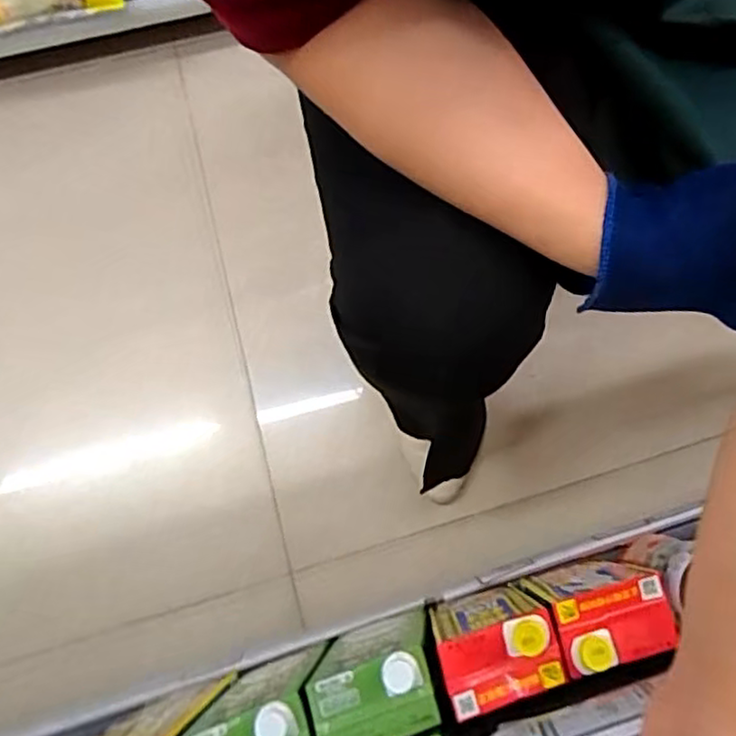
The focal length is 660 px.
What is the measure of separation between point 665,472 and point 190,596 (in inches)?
24.13

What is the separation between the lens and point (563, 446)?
0.88 metres

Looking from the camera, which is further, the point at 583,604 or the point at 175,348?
the point at 175,348

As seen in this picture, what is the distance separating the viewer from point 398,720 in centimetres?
52.4

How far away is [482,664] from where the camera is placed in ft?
1.72

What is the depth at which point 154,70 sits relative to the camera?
3.411 ft

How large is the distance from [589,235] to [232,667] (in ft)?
1.96

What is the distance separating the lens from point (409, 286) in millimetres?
396

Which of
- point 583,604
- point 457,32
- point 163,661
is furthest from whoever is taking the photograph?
point 163,661

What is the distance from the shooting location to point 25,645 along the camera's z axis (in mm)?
881

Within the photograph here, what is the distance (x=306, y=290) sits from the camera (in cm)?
94.6

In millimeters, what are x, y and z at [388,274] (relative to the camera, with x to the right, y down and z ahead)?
(15, -59, 401)

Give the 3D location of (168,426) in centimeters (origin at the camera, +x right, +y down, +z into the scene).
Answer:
(-25.9, 7.2, 93.9)

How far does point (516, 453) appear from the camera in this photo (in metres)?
0.89

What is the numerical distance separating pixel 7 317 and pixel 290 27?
3.464 ft

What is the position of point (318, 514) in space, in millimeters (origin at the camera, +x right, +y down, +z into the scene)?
(-56, 182, 877)

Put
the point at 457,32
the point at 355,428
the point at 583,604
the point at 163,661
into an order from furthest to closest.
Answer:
the point at 355,428 > the point at 163,661 > the point at 583,604 > the point at 457,32

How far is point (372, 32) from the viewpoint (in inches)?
12.18

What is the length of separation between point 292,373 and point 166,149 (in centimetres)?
41.3

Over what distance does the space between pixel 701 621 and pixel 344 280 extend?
0.932 ft

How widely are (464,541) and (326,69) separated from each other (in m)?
0.66

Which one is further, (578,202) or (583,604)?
(583,604)

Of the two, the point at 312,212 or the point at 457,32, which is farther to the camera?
the point at 312,212
